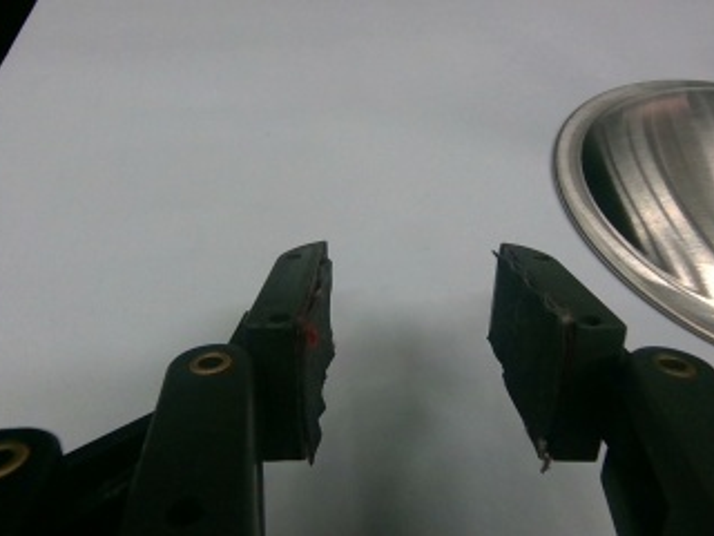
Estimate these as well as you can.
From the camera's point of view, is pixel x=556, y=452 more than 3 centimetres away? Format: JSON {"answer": true}
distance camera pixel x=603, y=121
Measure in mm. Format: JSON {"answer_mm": 188}
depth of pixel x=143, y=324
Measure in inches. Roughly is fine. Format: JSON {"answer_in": 5}
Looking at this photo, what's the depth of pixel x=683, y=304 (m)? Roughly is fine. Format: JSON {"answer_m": 0.13}
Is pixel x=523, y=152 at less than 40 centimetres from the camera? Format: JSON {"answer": true}
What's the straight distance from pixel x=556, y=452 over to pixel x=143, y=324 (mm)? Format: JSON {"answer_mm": 110}
